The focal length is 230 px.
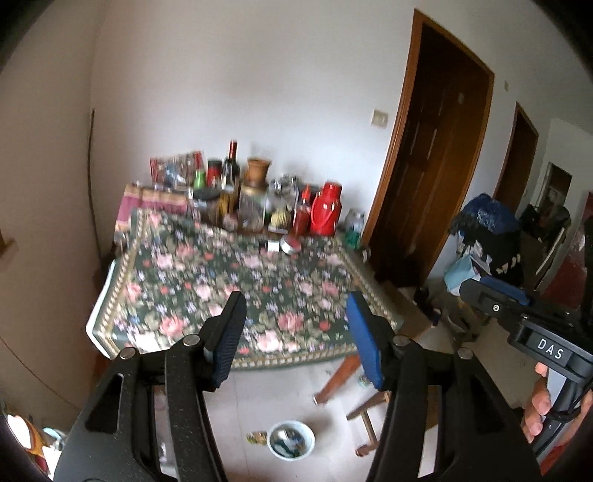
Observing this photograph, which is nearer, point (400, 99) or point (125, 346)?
point (125, 346)

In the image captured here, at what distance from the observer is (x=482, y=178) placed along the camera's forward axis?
4.389 feet

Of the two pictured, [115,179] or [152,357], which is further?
[115,179]

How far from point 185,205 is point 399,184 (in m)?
1.851

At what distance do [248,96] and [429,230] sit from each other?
5.522 ft

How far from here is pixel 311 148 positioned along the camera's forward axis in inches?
39.52

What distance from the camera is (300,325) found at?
0.474 m

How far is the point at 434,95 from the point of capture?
1378 mm

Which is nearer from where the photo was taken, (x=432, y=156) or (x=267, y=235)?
(x=267, y=235)

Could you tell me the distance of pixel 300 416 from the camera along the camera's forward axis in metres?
0.837

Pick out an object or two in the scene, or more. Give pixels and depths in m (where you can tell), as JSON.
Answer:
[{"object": "round tin", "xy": [290, 246], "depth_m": 0.689}, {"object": "small yellowish wrapper", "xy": [258, 438]}, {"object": "red thermos", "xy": [326, 213], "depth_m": 0.783}, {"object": "floral tablecloth", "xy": [208, 282], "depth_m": 0.538}, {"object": "table leg", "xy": [337, 375], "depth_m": 0.735}, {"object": "white trash bin", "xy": [292, 440]}]

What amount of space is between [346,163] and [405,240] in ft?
4.000

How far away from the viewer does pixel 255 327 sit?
45.1 cm

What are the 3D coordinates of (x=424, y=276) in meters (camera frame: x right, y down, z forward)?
(1.134, 0.330, 1.781)

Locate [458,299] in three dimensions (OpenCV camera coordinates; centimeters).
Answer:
(115.6, 43.5, 128.6)

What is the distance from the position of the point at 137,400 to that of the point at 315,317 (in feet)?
1.586

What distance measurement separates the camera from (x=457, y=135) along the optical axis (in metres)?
1.305

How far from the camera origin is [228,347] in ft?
0.288
